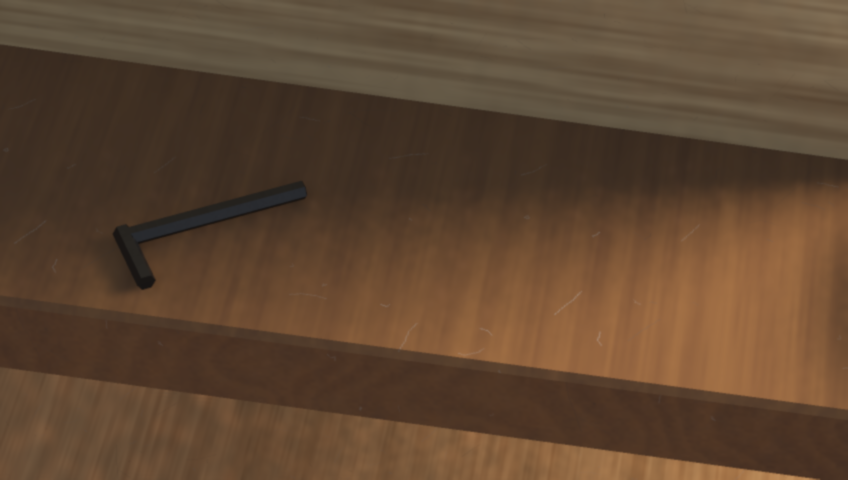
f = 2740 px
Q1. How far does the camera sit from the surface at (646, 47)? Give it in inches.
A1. Approximately 31 inches

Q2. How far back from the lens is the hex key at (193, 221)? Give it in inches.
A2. Approximately 31 inches

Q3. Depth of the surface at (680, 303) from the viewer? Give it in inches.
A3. Approximately 30 inches

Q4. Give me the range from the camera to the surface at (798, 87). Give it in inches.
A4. Approximately 31 inches

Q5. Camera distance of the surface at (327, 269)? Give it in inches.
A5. Approximately 31 inches

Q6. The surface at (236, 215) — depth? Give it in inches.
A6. Approximately 31 inches

